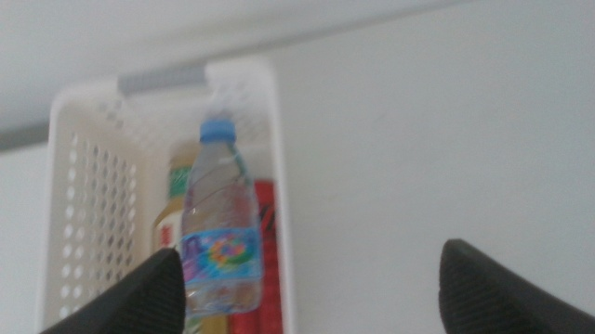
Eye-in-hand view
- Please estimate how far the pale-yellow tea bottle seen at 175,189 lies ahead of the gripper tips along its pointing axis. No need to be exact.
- 283 millimetres
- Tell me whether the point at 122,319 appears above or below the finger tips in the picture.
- Below
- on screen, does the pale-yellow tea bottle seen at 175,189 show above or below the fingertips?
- Above
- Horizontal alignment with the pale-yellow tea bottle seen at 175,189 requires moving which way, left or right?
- Left
